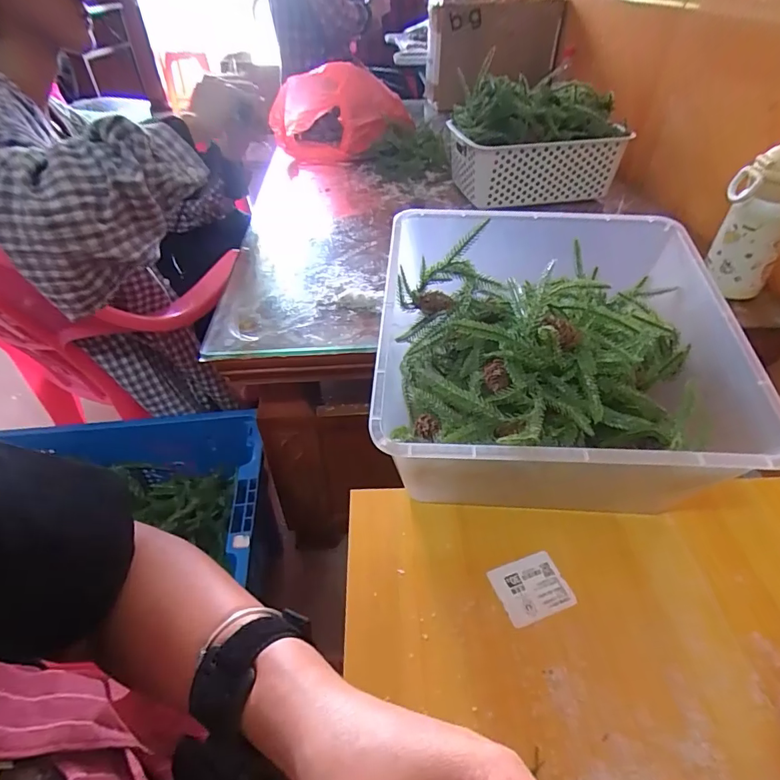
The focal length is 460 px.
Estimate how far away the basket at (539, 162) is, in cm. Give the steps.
Endpoints: (445, 124), (634, 137)
Real span ≈ 36.7 cm
Span in pixels = √((634 − 445)² + (137 − 124)²) = 189 px
Distance from the camera = focal length × real span / span in pixels = 460 × 36.7 / 189 = 89.3 cm
